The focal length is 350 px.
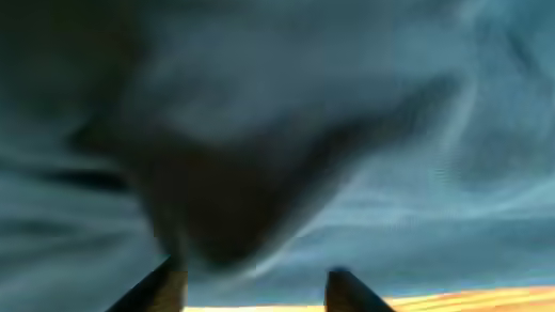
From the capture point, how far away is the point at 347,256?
0.640 feet

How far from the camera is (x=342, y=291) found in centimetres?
7.9

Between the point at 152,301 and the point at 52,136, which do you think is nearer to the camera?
the point at 152,301

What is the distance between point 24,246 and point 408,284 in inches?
8.12

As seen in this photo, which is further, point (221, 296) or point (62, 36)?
point (221, 296)

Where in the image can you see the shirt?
(287, 91)

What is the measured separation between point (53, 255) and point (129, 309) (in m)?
0.12

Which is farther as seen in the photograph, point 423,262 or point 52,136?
point 423,262

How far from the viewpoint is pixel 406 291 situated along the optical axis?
0.704 ft

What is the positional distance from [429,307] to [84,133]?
25.8 centimetres

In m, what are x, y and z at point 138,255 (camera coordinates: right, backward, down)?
(-0.068, -0.165, 0.049)

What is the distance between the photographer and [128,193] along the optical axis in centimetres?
13.4

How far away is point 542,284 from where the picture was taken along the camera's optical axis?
8.99 inches

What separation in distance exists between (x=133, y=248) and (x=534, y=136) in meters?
0.17

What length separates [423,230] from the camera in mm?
195

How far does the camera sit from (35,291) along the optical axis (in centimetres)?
16.3

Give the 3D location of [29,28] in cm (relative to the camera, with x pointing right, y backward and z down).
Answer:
(-7.3, -9.8, -3.8)

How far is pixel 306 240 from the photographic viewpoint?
183mm
